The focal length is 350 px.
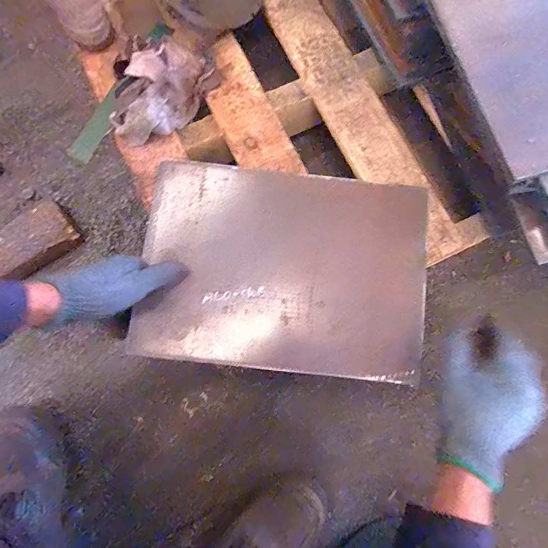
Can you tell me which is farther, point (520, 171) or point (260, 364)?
point (260, 364)

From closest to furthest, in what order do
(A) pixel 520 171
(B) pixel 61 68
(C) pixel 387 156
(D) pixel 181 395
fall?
(A) pixel 520 171 → (C) pixel 387 156 → (D) pixel 181 395 → (B) pixel 61 68

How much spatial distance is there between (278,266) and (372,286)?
12.6 cm

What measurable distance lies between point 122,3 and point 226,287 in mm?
503

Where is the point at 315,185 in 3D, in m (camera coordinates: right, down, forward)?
(0.057, -0.122, 0.477)

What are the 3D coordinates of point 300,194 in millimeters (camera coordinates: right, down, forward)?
(36, -109, 477)

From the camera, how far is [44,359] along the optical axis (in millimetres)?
559

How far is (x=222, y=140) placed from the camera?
515 millimetres

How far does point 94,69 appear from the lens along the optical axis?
0.522 m

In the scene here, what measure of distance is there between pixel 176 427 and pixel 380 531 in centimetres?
32.6

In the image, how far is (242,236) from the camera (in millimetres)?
466

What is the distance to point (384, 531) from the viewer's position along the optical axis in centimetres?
47.5

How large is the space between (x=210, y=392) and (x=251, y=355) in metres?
0.161

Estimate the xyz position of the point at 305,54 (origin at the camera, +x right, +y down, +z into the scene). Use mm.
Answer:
(48, -330, 522)

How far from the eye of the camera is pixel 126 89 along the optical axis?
474 mm

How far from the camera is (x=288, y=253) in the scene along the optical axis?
18.17 inches

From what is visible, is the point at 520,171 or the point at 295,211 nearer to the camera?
the point at 520,171

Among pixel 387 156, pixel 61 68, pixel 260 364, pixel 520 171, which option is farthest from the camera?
pixel 61 68

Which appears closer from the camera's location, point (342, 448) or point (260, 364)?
point (260, 364)

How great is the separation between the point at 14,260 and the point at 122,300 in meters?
0.287

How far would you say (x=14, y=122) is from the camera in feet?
2.152

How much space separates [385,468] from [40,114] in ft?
2.804

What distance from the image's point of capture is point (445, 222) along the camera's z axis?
475mm
